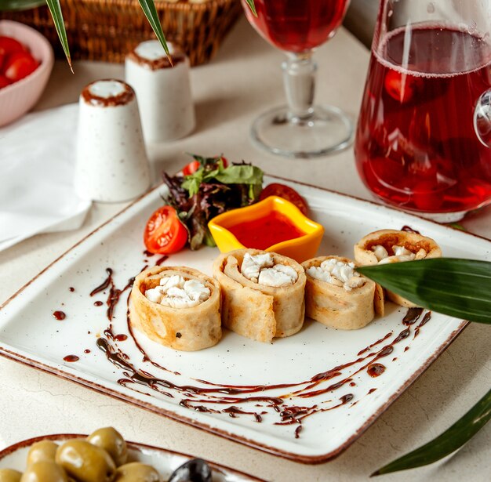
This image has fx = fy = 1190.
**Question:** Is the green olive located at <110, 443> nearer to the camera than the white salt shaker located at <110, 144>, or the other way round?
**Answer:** The green olive

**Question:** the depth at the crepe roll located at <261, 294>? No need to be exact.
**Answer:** 0.66 m

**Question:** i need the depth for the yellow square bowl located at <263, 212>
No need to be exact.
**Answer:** 0.76 m

